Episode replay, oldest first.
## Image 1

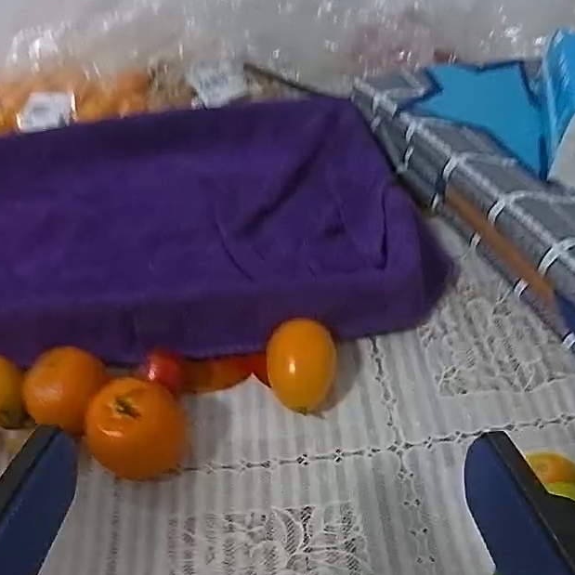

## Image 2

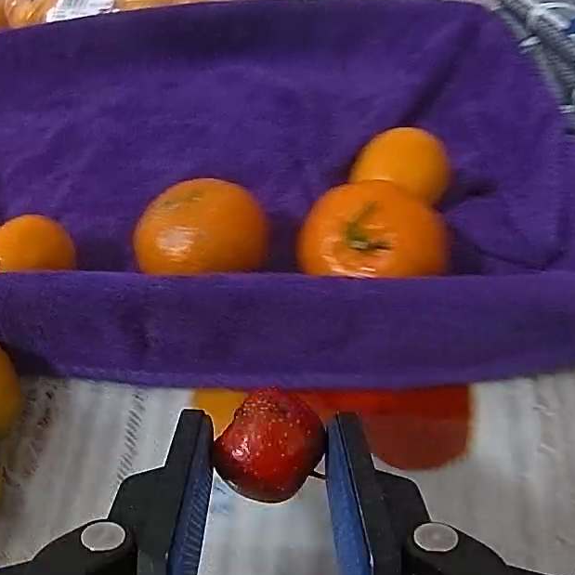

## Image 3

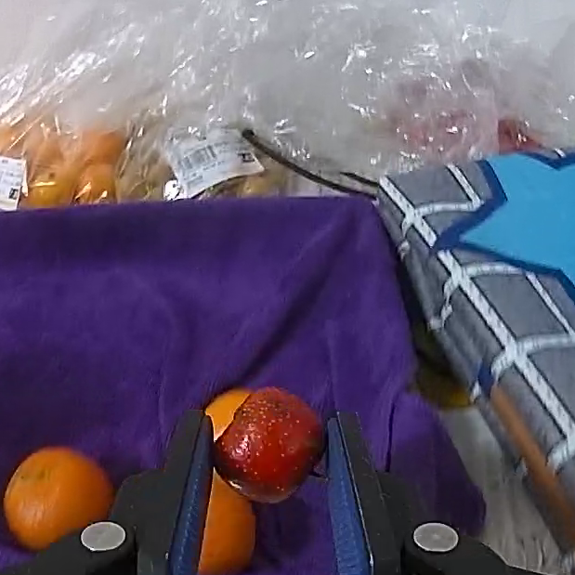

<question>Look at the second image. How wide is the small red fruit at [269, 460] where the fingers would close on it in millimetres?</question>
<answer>Just about 20 mm.</answer>
